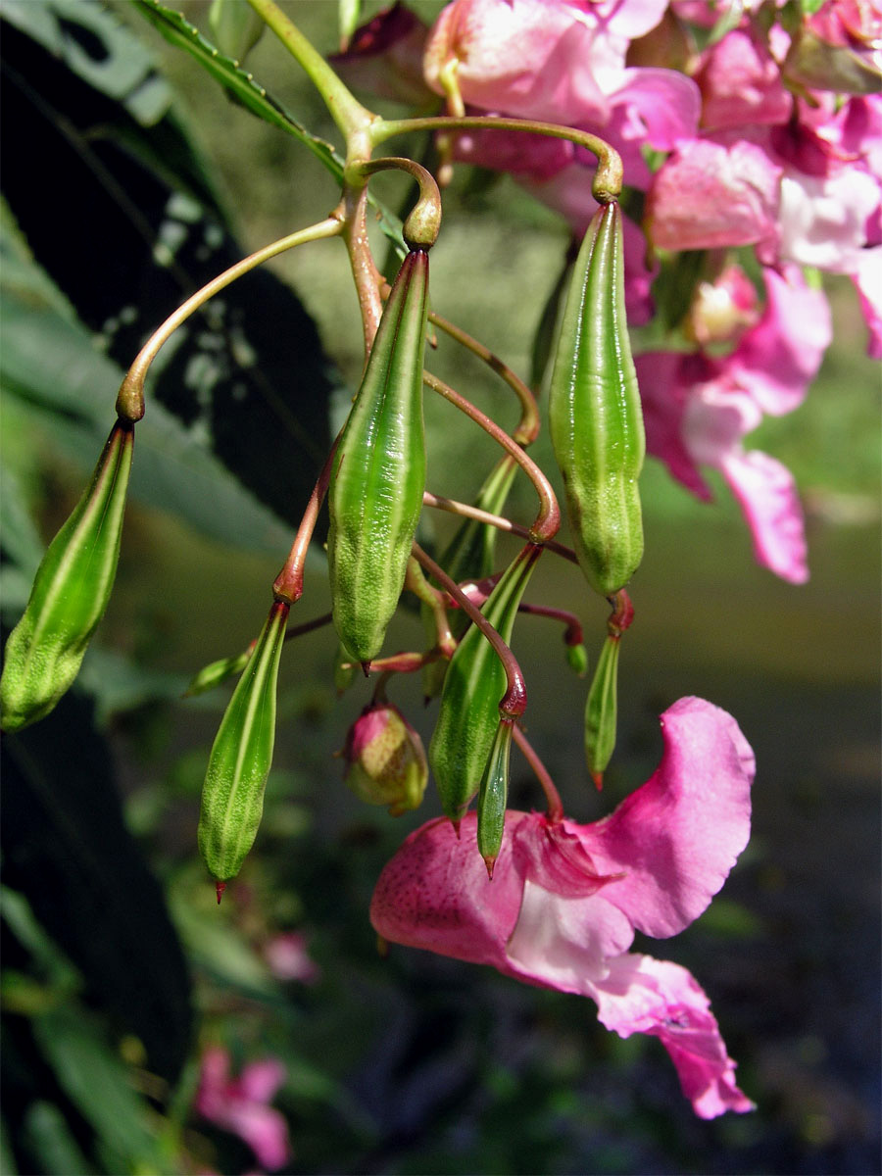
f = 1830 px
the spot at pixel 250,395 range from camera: 6.2 inches.
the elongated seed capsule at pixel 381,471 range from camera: 4.1 inches.
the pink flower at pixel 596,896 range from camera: 5.2 inches.
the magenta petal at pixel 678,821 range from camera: 5.0 inches.
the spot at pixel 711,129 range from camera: 5.7 inches.
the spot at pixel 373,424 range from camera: 4.1 inches.
